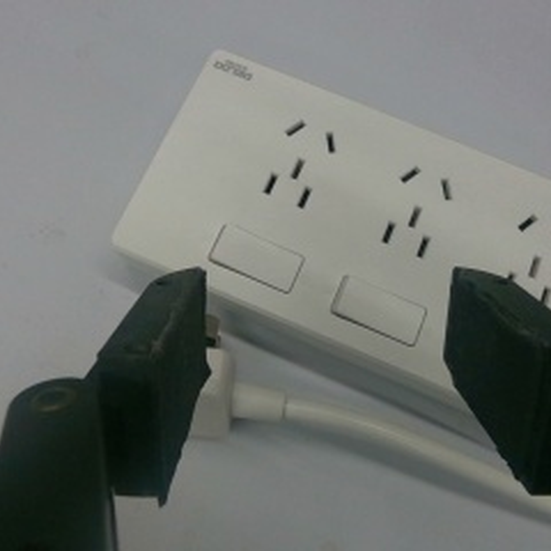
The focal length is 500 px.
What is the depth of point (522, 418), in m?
0.08
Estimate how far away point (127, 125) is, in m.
0.21
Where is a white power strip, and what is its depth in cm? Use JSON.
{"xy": [439, 230], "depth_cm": 17.2}
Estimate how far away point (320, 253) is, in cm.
16.9
